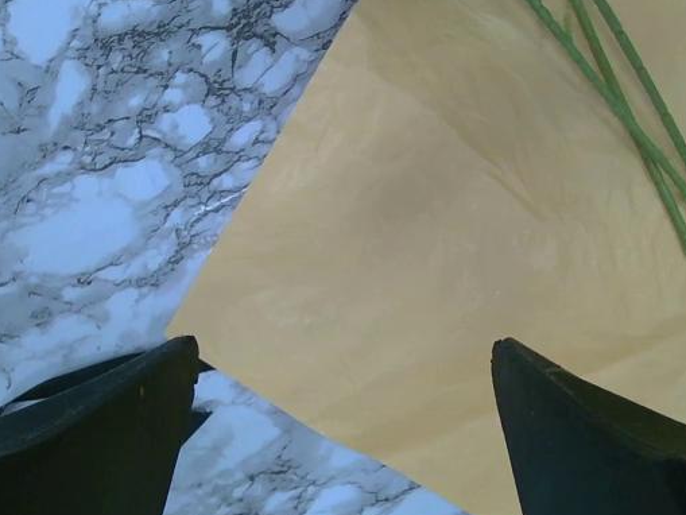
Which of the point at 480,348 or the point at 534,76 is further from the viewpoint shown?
the point at 480,348

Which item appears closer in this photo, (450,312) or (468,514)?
(450,312)

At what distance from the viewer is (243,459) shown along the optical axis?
0.350 meters

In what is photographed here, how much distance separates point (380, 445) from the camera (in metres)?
0.339

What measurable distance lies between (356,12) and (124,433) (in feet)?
0.854

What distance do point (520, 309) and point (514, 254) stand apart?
0.035m

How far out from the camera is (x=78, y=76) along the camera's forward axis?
312 mm

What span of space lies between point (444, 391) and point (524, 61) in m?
0.202

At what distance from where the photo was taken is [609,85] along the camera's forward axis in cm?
29.5

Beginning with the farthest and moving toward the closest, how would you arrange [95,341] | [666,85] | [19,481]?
[95,341]
[666,85]
[19,481]

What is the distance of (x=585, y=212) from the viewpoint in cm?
30.8

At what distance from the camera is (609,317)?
318mm

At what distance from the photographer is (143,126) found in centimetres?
31.5

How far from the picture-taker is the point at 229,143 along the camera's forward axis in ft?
1.031

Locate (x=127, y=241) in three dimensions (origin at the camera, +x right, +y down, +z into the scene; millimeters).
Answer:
(-131, -9, 327)

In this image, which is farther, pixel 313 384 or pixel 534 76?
pixel 313 384

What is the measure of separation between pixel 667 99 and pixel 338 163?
0.630ft

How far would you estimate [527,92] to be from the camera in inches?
11.77

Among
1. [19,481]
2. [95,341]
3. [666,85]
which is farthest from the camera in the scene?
[95,341]

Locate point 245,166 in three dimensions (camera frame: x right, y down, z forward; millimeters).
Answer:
(-57, -53, 316)

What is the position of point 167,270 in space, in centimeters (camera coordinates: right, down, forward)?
(-10.8, 0.8, 32.9)

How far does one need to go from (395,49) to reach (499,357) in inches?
8.35

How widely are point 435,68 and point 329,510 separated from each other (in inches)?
11.49
